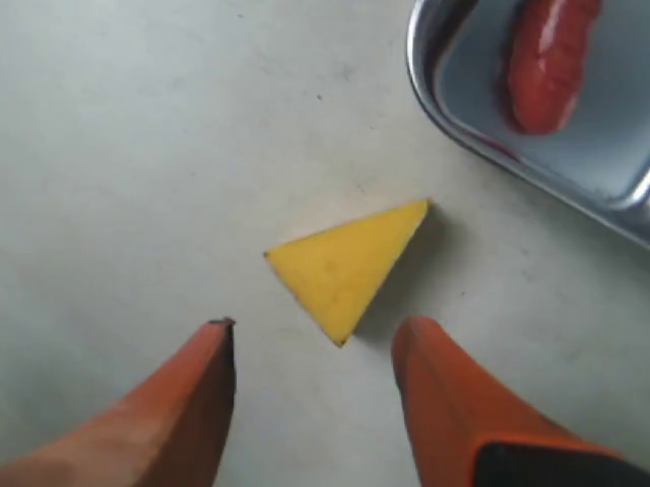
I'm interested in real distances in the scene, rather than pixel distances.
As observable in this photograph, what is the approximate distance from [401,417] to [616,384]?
9.4cm

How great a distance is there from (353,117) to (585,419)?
16.7 centimetres

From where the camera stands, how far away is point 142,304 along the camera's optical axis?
0.789 ft

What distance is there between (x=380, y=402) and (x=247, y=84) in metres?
0.158

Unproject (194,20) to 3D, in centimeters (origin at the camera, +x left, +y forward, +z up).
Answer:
(5.9, 23.1, 9.2)

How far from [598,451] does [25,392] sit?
0.264 meters

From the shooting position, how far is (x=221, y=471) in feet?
0.793

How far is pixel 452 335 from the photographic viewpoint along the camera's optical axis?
225 mm

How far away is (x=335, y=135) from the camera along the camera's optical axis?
225 mm

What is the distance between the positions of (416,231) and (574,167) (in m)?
0.071

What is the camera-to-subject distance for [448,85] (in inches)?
8.55

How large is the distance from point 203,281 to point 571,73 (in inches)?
7.08

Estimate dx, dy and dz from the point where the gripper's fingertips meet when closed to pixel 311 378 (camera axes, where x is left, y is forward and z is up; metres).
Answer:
(0.005, 0.113, -0.041)

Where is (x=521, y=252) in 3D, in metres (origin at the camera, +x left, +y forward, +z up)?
(-0.086, 0.219, -0.013)

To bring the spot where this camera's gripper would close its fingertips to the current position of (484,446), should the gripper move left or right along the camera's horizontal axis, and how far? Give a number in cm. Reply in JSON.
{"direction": "right", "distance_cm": 2.3}

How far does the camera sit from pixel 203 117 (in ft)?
0.762

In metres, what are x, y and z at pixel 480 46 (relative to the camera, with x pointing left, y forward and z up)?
(-0.067, 0.215, 0.075)

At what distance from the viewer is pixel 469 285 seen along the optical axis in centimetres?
22.2

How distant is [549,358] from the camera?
22.0 centimetres

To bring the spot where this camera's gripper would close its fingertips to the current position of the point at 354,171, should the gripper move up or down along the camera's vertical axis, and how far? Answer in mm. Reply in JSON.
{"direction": "up", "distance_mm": 54}

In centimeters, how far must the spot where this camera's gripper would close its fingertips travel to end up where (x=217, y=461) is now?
3.2

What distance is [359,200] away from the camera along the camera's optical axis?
226 mm
